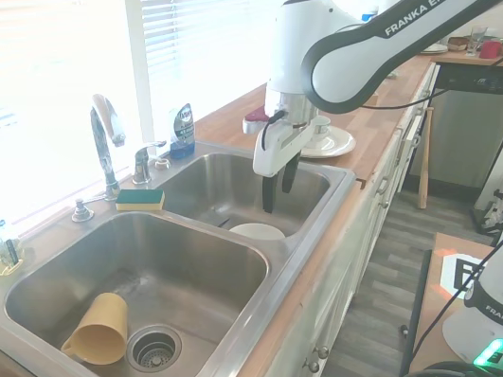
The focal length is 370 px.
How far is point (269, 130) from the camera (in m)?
0.58
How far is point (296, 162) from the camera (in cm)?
73.4
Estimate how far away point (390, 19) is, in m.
0.42
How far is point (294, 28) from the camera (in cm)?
53.8
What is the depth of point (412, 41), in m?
0.43
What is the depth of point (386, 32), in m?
0.43
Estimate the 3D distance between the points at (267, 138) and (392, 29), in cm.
21.9
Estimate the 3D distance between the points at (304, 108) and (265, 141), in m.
0.09
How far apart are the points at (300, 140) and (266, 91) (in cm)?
12.2
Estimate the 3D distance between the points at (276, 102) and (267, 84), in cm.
3.6
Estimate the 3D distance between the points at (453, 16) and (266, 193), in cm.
36.6
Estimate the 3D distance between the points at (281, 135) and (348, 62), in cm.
16.4
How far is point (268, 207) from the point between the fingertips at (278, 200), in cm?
4.9
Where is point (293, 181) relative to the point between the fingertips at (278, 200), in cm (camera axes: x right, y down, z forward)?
3.2, -3.9, 0.9
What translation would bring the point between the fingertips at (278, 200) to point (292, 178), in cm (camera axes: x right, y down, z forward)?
3.0, -4.4, 0.5
